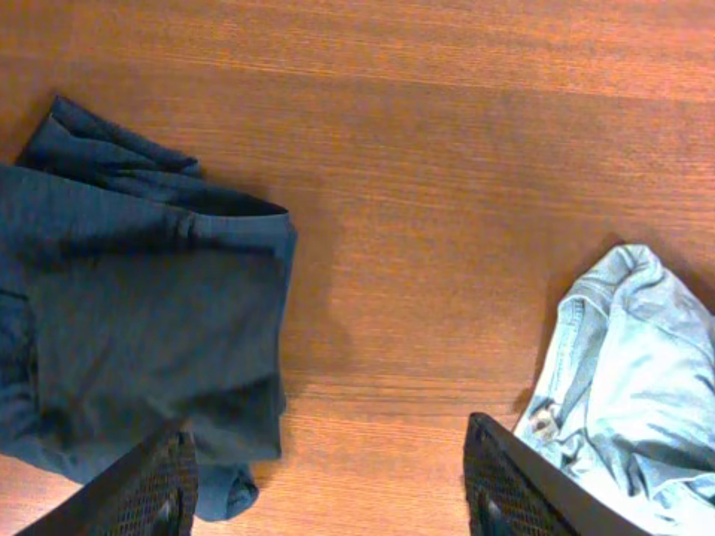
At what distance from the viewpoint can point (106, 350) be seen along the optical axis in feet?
1.021

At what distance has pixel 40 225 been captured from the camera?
1.108 feet

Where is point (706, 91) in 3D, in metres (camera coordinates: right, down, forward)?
(0.283, -0.143, 0.403)

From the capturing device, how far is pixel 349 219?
395mm

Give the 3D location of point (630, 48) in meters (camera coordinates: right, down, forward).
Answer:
(0.224, -0.180, 0.405)

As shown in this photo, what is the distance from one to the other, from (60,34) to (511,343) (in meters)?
0.459

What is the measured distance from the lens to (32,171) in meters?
0.338

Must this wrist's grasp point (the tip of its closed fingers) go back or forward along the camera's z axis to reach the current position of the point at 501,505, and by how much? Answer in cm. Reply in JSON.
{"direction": "back", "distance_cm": 1.7}

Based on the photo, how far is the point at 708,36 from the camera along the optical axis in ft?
1.332

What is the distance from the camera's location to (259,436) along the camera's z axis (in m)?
0.315

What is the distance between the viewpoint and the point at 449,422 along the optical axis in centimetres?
38.7

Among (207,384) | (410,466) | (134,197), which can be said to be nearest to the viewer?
(207,384)

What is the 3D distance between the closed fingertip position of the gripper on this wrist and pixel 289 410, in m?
0.306

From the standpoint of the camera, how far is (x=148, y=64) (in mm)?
400

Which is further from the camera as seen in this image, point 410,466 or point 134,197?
point 410,466

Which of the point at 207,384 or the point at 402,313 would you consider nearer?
the point at 207,384

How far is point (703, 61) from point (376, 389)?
0.377m

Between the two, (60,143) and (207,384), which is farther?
(60,143)

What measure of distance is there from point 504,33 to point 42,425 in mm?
458

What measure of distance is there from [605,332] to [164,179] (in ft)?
1.198

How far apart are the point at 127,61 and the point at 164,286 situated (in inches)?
8.48

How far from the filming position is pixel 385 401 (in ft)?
1.270

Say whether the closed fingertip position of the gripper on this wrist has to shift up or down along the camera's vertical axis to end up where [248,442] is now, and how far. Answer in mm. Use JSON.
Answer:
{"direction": "down", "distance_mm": 81}

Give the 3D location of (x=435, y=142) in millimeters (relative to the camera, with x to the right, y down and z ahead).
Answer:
(63, -103, 399)

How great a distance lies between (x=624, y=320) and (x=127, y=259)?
37.6 cm

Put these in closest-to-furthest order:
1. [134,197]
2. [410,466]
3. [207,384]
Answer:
[207,384] → [134,197] → [410,466]

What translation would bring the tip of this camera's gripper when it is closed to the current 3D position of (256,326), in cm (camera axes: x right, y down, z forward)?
(-6.3, 0.6, 23.2)
